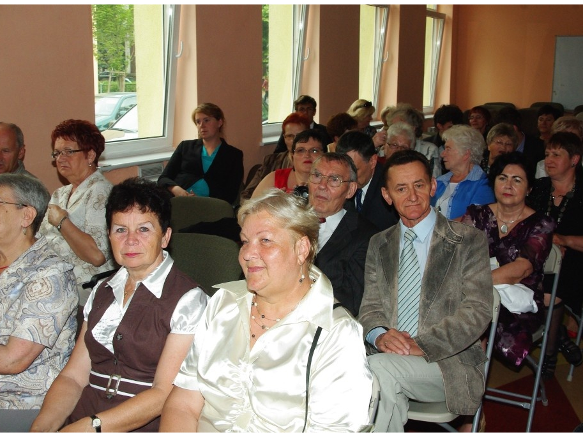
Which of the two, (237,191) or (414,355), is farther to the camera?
(237,191)

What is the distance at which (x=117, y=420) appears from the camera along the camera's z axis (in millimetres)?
1905

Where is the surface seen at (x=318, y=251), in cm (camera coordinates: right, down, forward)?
(12, 15, 283)

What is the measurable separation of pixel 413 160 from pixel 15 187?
1.61m

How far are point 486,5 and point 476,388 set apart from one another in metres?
11.3

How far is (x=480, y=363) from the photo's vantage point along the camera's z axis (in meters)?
2.48

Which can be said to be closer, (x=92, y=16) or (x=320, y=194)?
(x=320, y=194)

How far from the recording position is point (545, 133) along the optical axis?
7.17m

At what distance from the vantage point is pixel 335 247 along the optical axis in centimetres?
281

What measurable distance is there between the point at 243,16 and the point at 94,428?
485 cm

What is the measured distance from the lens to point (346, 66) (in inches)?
330

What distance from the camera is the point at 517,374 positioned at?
383cm

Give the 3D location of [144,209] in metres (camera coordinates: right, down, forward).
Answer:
(-0.50, -0.03, 2.18)

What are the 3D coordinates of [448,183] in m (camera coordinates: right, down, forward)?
(1.06, -0.24, 4.32)

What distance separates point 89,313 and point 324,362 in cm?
90

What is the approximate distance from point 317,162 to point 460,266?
3.19ft

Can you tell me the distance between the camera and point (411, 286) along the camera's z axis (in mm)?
2588

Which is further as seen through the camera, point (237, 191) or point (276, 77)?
point (276, 77)

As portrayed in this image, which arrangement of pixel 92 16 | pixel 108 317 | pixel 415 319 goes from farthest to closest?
1. pixel 92 16
2. pixel 415 319
3. pixel 108 317

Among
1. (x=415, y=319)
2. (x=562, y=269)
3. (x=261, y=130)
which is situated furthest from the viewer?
(x=261, y=130)

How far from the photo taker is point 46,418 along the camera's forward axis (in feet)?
6.59

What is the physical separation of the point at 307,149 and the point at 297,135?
0.15 m

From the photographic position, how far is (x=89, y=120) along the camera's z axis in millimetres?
4567
